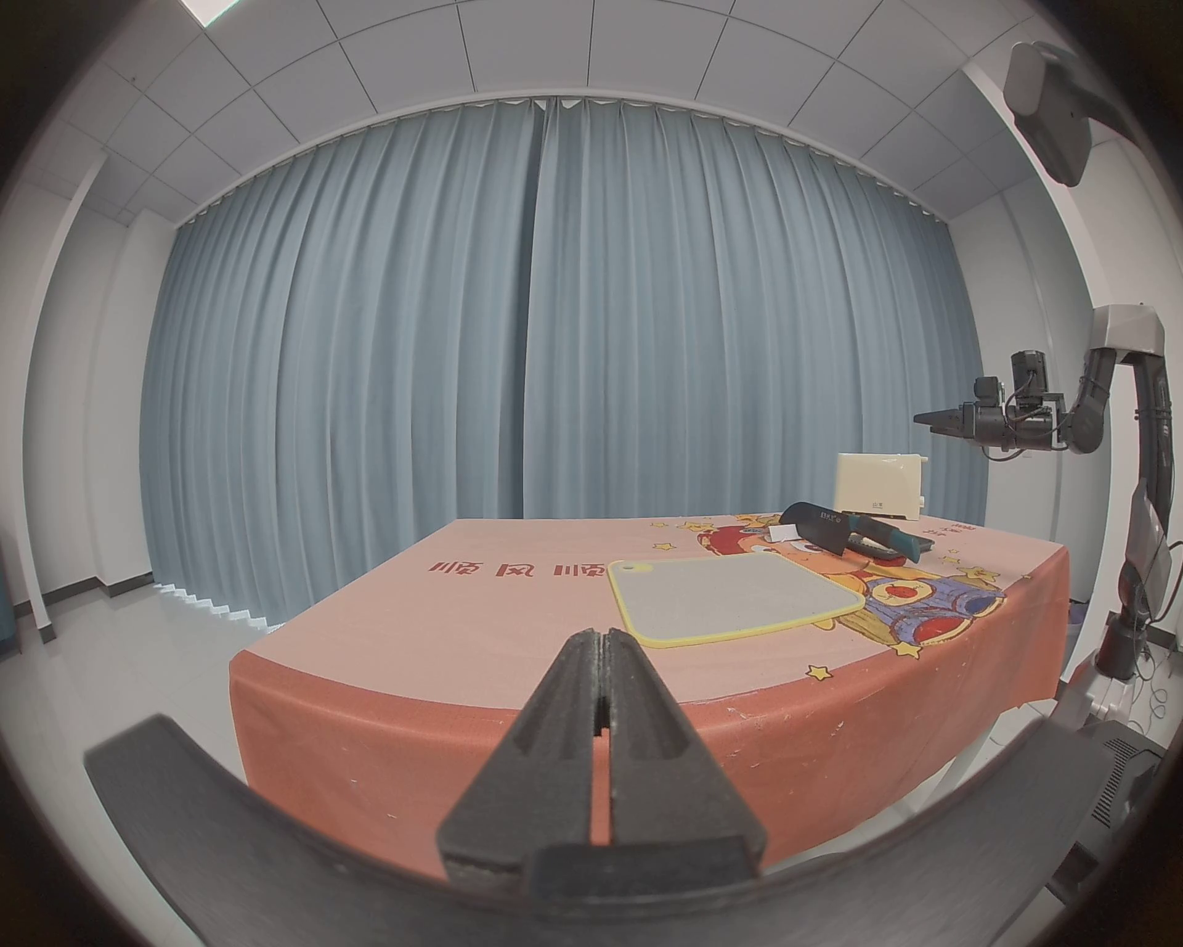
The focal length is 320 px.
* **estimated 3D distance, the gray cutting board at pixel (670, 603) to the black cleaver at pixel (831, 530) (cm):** 32.0
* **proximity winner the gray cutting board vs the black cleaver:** gray cutting board
